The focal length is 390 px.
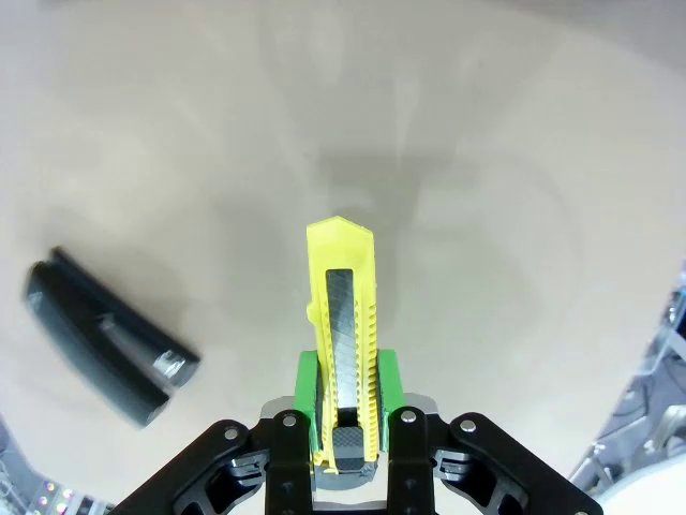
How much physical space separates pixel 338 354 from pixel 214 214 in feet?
0.338

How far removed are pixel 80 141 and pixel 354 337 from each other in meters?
0.178

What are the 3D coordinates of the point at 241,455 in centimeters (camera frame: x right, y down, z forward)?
(-2.7, 5.0, 9.3)

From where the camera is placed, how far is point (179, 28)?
0.486 ft

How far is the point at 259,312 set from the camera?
213 mm

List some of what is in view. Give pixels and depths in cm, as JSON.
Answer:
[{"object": "yellow utility knife", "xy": [345, 311], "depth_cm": 12.7}, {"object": "stapler", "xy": [108, 348], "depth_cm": 18.3}]

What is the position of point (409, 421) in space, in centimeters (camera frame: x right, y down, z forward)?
(1.9, 4.3, 10.2)

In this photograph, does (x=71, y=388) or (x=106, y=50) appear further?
(x=71, y=388)

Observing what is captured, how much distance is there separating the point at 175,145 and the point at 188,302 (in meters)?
0.089

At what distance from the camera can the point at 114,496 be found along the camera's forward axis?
320 millimetres

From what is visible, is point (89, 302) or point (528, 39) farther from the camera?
point (89, 302)

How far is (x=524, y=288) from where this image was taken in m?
0.204

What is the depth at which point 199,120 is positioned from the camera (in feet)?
0.552

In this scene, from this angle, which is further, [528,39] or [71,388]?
[71,388]

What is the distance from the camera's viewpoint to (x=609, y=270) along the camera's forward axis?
0.651ft

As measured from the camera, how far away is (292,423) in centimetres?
10.3

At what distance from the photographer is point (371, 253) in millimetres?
123

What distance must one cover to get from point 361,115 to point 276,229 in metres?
0.070
